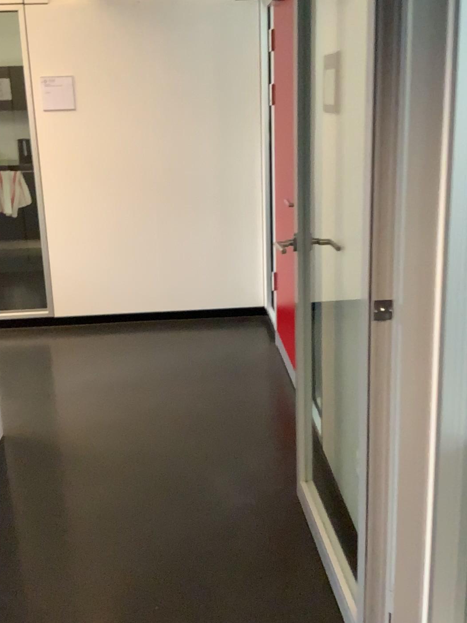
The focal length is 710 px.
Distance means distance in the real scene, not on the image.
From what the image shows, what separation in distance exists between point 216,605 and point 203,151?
3.14m

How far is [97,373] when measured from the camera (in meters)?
4.14

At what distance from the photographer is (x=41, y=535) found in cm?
267

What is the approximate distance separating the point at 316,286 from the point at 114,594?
1.29 metres

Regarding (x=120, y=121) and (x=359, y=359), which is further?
(x=120, y=121)

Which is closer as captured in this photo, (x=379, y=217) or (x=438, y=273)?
(x=438, y=273)

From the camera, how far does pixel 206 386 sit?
3952 mm

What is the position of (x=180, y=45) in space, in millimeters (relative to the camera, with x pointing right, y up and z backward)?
(-345, 1736, -4500)

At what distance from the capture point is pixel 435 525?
1.81 metres

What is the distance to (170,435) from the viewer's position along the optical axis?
3.39m

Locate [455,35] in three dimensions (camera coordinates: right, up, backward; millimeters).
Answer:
(457, 568, -1428)

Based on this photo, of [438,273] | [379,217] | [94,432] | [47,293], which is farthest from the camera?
[47,293]

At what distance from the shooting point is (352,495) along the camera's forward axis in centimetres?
251

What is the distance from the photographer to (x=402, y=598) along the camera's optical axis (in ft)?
6.17

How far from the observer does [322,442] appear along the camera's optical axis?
2.86m

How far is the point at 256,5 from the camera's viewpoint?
450 centimetres

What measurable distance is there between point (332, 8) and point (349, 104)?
320 millimetres

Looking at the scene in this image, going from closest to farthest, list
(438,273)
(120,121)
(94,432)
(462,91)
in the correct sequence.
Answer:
1. (462,91)
2. (438,273)
3. (94,432)
4. (120,121)

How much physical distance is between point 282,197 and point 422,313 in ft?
7.77

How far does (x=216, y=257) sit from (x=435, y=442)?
335cm

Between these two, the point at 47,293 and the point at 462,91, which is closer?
the point at 462,91

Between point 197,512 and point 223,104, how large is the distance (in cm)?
285

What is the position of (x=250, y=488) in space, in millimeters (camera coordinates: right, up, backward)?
(67, -719, -2944)
